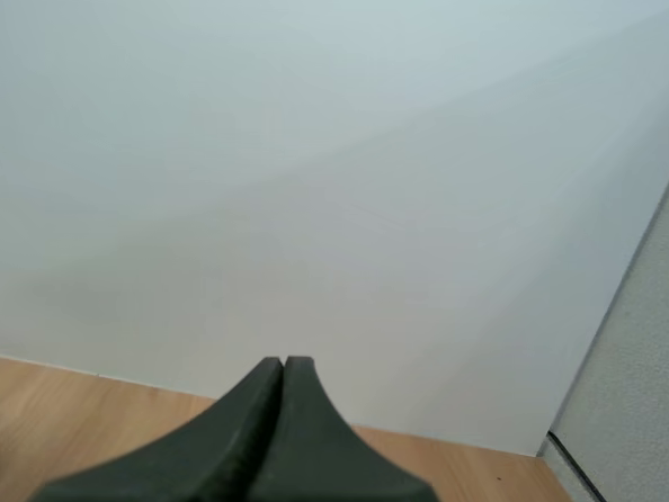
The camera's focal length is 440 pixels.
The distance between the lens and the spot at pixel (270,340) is 538 mm.
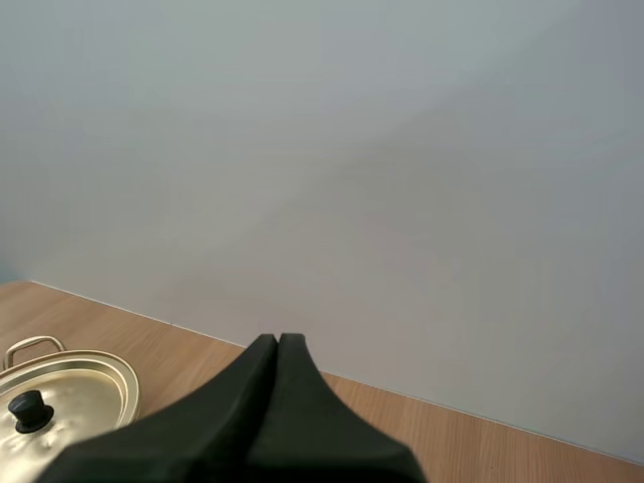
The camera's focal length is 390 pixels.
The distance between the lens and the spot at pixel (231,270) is 466 mm.
